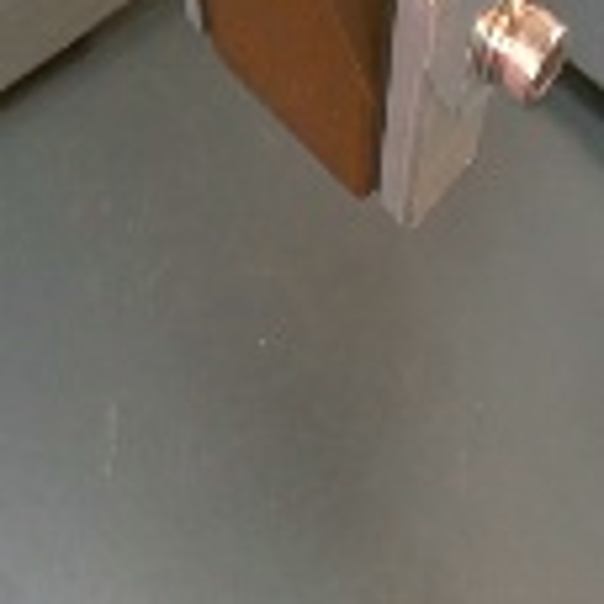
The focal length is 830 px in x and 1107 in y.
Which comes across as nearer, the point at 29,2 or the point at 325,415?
the point at 325,415

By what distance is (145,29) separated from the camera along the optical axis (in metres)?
0.280

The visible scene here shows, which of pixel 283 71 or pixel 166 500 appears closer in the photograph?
pixel 283 71

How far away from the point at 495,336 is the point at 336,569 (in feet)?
0.235

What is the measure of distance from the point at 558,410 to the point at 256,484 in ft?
0.284

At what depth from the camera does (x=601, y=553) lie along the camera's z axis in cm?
21.9

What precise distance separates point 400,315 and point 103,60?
11.8cm

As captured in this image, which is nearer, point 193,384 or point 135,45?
point 193,384

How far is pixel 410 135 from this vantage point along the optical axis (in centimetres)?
11.9

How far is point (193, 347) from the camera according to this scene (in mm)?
233

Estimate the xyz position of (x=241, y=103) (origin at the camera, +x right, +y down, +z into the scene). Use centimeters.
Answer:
(-2.0, -4.9, 27.1)

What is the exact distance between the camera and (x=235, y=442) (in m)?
0.223

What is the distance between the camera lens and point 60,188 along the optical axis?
0.251m

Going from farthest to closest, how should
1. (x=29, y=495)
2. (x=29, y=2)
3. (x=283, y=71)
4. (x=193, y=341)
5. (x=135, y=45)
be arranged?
1. (x=135, y=45)
2. (x=29, y=2)
3. (x=193, y=341)
4. (x=29, y=495)
5. (x=283, y=71)

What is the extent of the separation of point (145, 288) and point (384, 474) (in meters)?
0.078

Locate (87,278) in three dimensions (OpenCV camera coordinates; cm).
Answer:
(-6.2, -0.5, 23.9)

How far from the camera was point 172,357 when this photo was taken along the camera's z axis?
23.1 cm

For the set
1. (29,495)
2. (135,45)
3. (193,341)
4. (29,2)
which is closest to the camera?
(29,495)

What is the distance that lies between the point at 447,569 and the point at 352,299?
64mm

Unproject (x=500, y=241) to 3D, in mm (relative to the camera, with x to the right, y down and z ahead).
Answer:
(61, -14, 257)

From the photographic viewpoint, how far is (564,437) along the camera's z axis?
9.15 inches

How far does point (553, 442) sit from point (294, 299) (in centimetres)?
7.8

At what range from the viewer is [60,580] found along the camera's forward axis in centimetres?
20.4
